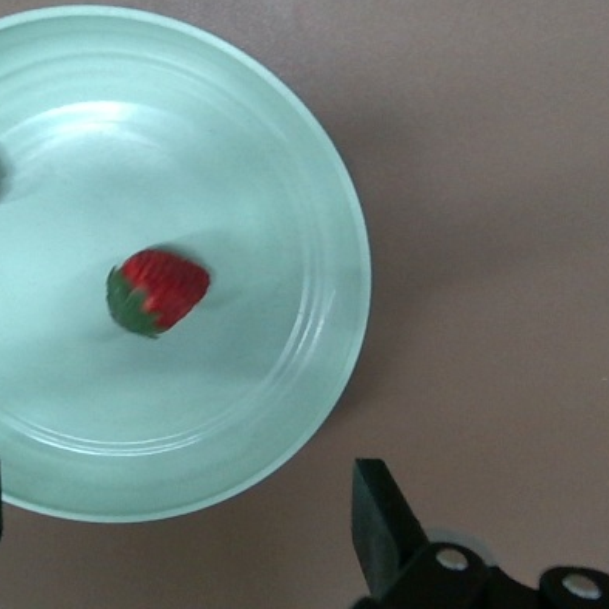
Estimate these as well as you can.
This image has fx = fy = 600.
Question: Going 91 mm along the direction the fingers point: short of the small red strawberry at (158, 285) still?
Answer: No

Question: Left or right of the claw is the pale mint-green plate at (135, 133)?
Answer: Left

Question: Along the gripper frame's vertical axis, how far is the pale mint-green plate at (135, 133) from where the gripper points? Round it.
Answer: Up by 10 cm

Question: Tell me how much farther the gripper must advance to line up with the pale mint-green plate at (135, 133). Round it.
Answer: 7 cm

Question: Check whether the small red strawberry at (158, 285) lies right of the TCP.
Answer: No

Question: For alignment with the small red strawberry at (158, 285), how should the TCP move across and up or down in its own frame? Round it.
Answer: Left by 1 cm, up by 4 cm

